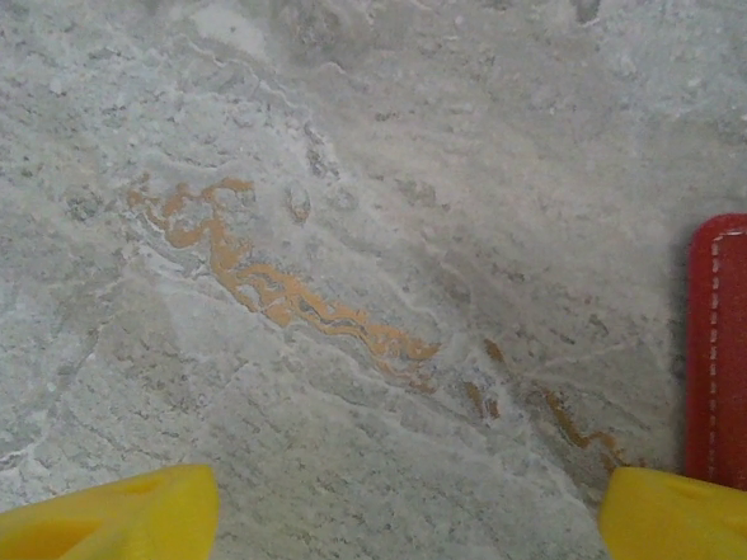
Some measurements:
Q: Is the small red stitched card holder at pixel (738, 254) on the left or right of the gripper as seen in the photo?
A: right
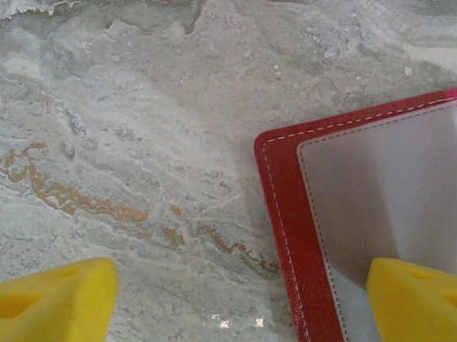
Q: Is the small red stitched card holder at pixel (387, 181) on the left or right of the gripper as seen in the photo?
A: right
